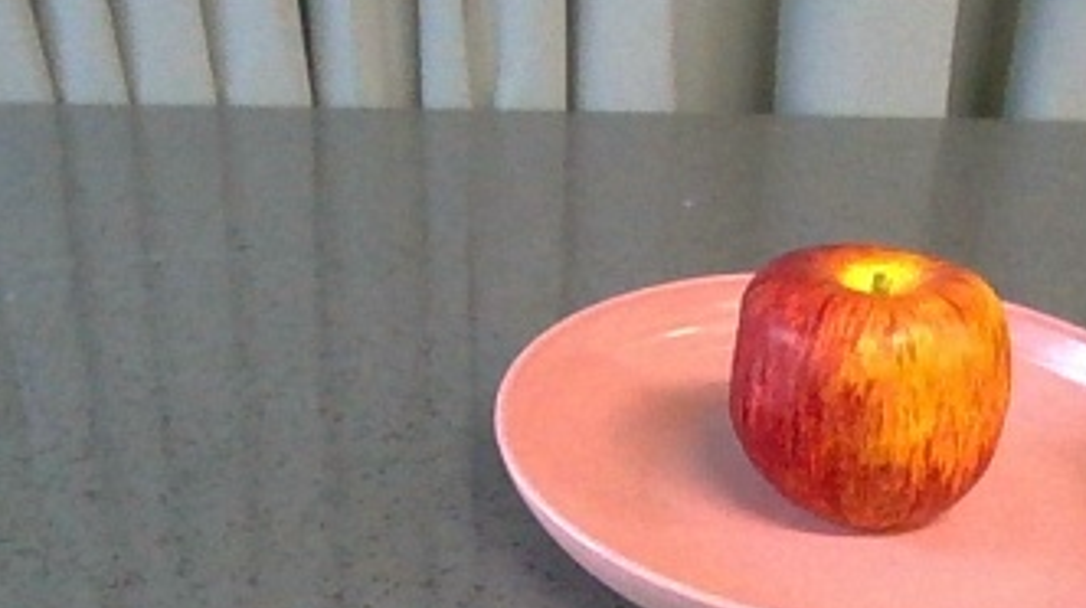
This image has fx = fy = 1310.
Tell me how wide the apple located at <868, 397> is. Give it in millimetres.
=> 64
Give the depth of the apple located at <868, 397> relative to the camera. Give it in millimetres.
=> 293
